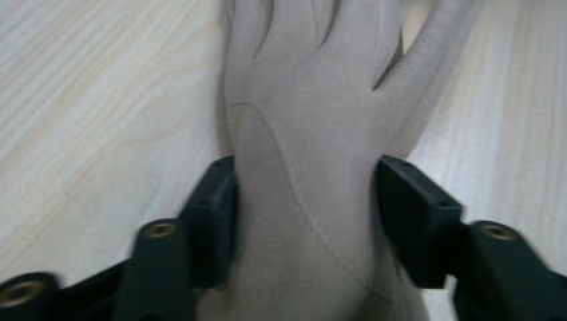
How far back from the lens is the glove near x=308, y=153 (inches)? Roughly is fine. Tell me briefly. Roughly 4 inches.
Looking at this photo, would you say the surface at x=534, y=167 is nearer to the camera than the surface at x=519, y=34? yes
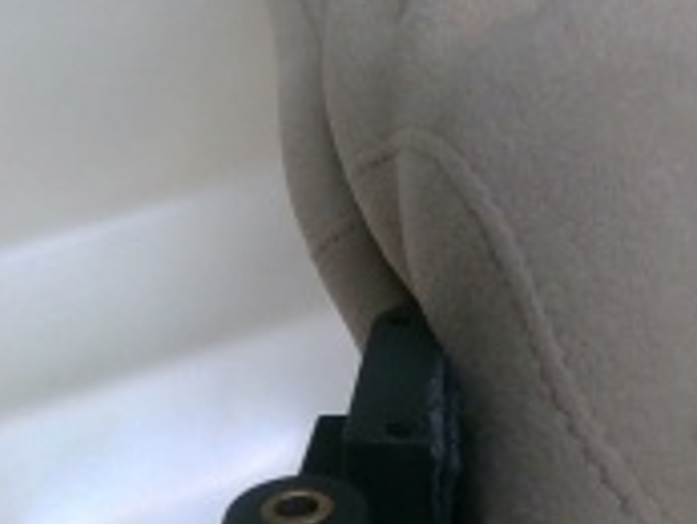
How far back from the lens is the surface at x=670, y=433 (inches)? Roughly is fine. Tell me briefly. Roughly 3 inches.
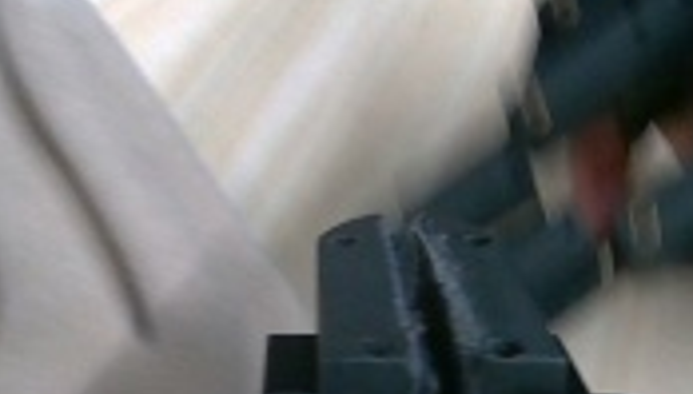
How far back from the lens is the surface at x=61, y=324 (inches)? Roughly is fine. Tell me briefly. Roughly 6 inches.
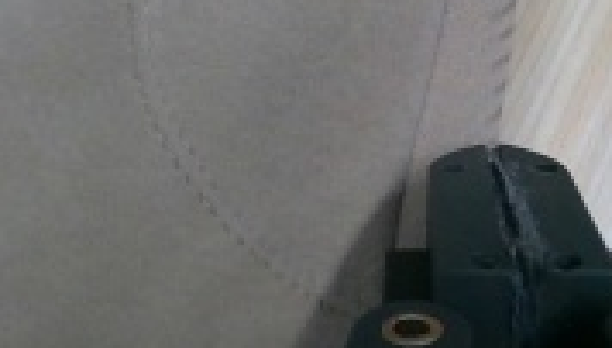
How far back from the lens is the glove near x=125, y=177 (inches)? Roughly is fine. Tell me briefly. Roughly 4 inches.
